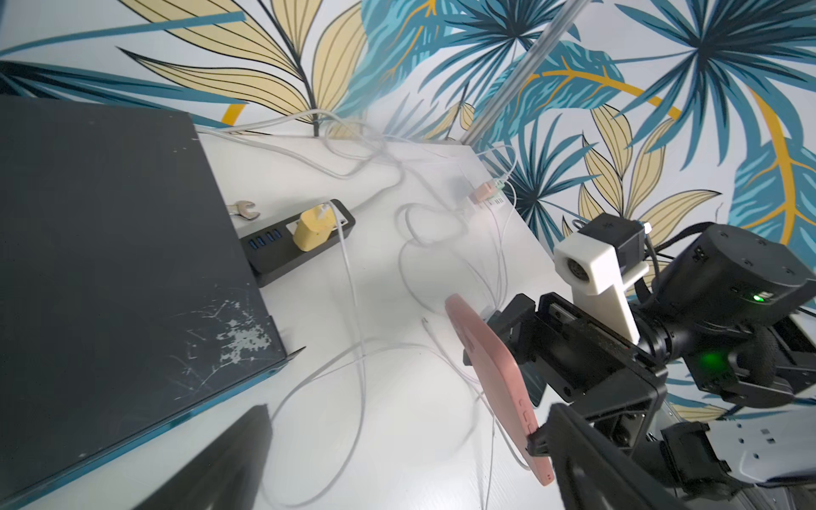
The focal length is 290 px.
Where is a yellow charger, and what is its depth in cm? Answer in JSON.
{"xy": [310, 230], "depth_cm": 32.2}
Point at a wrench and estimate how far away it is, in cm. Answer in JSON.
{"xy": [243, 208], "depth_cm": 36.3}
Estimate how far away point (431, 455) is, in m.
0.338
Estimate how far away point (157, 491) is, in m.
0.061
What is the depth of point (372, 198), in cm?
51.5
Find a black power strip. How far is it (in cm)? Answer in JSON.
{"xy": [282, 256], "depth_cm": 33.3}
